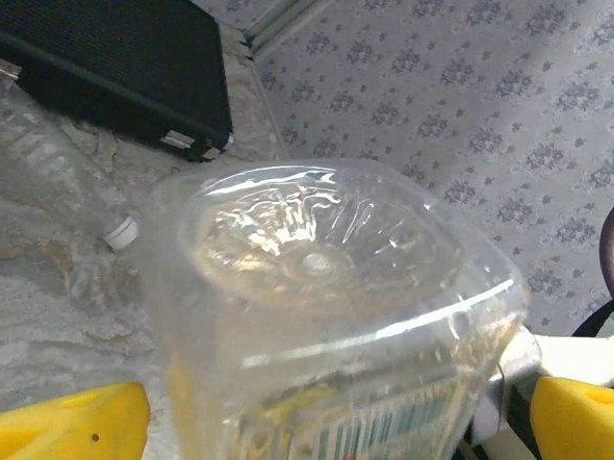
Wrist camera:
Would the hand remain short of the white cap at [122, 232] following a 50 cm forward move along its axis? Answer yes or no.
=> no
How far across, left or right, is the white cap at [122, 232] from the jaws?
=> 19.9 cm to the left
